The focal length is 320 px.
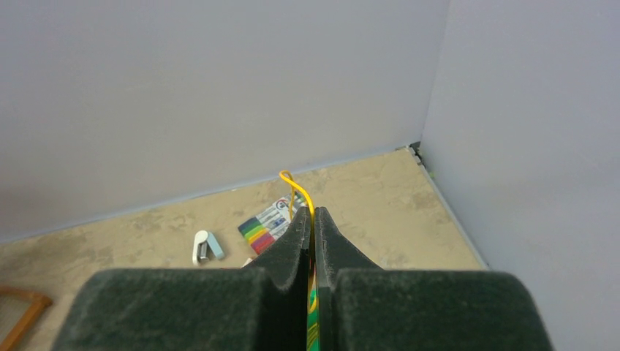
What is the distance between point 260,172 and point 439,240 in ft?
1.28

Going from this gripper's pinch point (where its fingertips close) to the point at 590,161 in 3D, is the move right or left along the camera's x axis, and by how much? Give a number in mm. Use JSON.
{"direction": "right", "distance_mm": 297}

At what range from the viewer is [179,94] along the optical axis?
0.53m

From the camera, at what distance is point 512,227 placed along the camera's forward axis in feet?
1.62

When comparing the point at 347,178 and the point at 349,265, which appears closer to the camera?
the point at 349,265

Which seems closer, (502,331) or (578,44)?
(502,331)

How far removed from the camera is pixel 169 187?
0.67 m

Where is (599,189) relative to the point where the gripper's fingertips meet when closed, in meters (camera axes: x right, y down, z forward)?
(0.305, -0.005, 0.186)

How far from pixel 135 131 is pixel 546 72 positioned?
2.031 feet

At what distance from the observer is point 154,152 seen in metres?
0.60

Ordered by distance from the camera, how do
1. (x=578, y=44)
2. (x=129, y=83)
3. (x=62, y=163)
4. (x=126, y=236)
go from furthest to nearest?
1. (x=126, y=236)
2. (x=62, y=163)
3. (x=129, y=83)
4. (x=578, y=44)

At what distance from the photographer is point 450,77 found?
570 millimetres

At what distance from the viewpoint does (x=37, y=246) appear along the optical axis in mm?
655

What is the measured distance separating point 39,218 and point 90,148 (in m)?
0.24

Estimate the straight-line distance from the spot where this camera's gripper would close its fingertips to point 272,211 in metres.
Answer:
0.50

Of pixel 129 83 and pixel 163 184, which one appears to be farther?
pixel 163 184

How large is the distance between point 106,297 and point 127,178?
694 millimetres

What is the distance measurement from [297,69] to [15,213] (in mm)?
629

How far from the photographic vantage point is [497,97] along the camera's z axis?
460mm

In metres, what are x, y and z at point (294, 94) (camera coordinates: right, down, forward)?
(-0.039, -0.156, 0.577)

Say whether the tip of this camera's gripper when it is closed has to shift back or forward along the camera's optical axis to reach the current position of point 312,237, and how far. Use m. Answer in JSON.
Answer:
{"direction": "back", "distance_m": 0.042}

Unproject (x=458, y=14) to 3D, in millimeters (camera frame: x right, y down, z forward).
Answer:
(228, -266, 505)

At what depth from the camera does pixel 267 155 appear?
0.67 m

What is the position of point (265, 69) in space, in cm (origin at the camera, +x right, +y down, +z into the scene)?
(-8.5, -18.6, 52.8)

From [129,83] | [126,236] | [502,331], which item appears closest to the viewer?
[502,331]

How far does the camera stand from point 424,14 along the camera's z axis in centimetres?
52.3

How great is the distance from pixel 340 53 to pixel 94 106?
1.351ft
